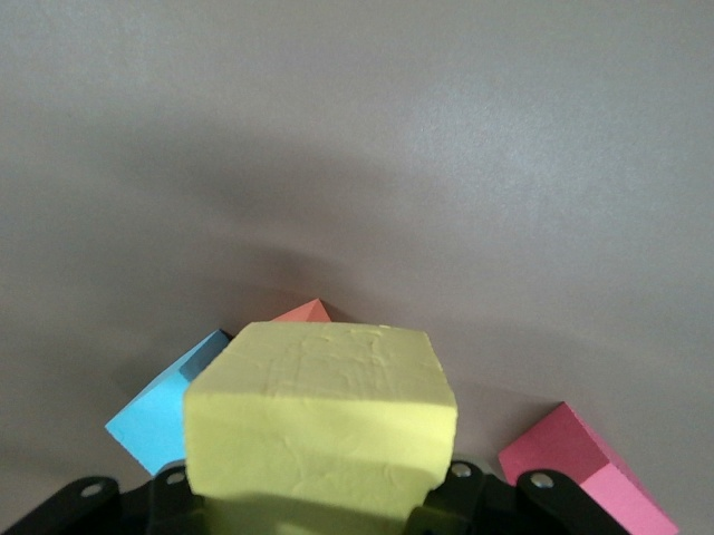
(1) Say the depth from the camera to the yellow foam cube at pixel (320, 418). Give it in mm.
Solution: 97 millimetres.
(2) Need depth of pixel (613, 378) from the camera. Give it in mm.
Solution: 273 millimetres.
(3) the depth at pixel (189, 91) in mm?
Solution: 248 millimetres.
